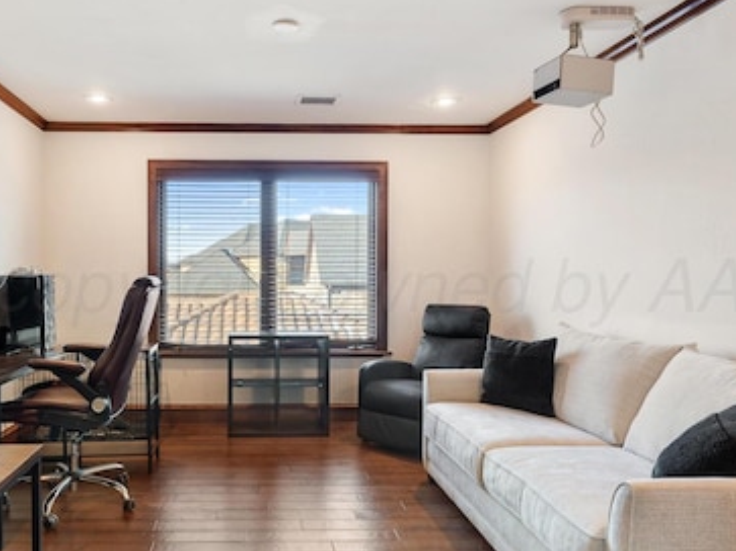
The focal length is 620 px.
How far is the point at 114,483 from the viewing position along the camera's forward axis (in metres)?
3.24

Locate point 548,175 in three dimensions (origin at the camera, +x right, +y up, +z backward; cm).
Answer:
(125, 71, -469)

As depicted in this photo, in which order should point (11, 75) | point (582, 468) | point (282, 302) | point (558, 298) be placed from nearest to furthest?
point (582, 468)
point (11, 75)
point (558, 298)
point (282, 302)

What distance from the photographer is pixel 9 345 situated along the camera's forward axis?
11.8ft

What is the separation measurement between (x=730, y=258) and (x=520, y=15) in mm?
1508

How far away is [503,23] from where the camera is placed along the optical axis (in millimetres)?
3378

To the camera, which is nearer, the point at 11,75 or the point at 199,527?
the point at 199,527

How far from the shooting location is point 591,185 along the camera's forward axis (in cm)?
414

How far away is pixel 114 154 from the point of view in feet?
16.8

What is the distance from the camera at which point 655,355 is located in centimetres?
319

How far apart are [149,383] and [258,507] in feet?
3.99

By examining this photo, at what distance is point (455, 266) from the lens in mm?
5694

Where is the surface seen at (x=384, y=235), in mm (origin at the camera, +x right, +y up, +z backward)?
(119, 343, -5545)

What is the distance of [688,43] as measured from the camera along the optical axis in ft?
10.7

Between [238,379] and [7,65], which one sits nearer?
[7,65]

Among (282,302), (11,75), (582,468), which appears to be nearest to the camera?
(582,468)

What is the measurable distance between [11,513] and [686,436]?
3.15 metres

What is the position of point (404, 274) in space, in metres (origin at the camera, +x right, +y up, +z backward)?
(0.30, 0.01, -5.59)

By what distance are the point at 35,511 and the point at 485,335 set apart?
387cm

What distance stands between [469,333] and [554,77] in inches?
85.9

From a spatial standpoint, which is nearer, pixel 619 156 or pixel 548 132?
pixel 619 156

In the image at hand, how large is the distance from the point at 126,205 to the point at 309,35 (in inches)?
101

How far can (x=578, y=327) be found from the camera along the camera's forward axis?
14.0 feet
